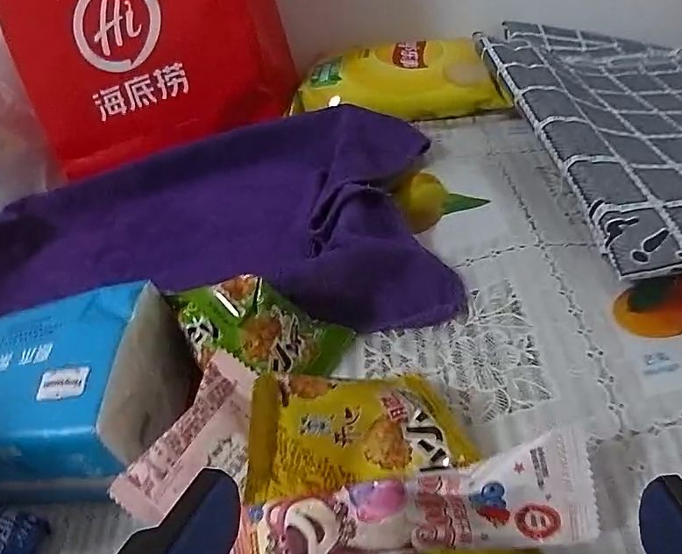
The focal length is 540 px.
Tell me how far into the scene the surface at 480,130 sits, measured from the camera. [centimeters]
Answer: about 39.2 cm
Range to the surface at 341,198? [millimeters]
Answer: about 282 mm
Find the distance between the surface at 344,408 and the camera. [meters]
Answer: about 0.167 m
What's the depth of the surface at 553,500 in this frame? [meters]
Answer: about 0.137 m
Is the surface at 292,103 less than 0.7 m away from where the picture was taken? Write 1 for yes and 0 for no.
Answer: 1
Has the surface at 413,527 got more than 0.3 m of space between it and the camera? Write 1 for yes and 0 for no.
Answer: 0
